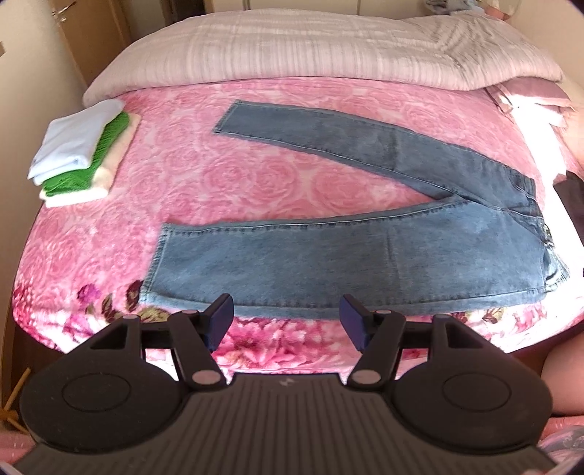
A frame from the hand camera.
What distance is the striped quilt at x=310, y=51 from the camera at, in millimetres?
691 mm
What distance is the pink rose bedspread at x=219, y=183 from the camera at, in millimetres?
536 mm
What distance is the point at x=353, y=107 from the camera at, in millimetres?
661 mm
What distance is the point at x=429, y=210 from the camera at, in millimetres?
495 mm
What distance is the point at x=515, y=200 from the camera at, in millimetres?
521 mm
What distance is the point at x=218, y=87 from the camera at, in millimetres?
719 mm
